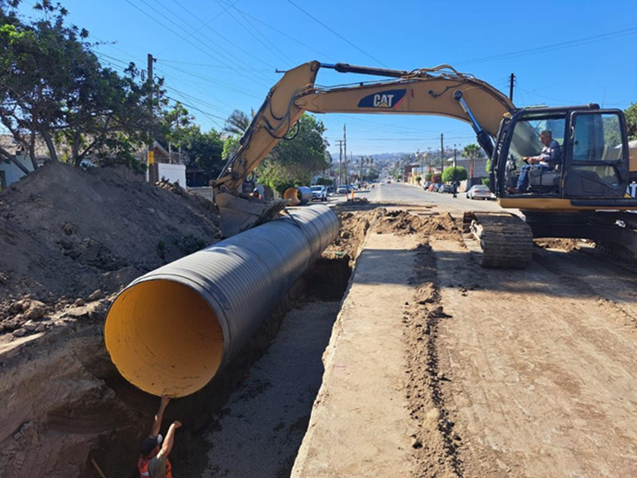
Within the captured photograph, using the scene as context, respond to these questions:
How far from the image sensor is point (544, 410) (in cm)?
322

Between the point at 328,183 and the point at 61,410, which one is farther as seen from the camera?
the point at 328,183

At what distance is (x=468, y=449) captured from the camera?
111 inches

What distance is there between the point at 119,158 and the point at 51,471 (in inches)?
370

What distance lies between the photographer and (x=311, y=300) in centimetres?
1134

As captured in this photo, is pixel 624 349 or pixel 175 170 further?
pixel 175 170

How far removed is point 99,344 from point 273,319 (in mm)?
3941

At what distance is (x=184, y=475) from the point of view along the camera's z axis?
17.5ft

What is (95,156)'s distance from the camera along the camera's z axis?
39.6 ft

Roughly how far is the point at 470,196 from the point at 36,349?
35.0 m

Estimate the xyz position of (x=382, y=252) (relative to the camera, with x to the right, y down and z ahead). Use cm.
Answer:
(139, 29, 916)

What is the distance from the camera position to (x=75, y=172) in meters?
9.15

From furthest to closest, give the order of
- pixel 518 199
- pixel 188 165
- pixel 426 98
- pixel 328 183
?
1. pixel 328 183
2. pixel 188 165
3. pixel 426 98
4. pixel 518 199

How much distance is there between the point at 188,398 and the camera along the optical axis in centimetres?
609

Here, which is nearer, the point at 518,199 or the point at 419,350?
the point at 419,350

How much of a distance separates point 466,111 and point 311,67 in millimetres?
3619

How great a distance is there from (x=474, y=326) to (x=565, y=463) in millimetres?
2259

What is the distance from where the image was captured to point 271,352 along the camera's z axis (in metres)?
8.20

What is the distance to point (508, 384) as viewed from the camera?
360 centimetres

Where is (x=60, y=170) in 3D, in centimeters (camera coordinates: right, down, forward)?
(-535, -141, 870)

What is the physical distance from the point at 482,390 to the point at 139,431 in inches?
174

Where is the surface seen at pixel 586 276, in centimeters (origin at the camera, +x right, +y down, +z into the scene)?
(448, 63, 702)

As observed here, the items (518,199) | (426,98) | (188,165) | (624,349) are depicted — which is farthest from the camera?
(188,165)
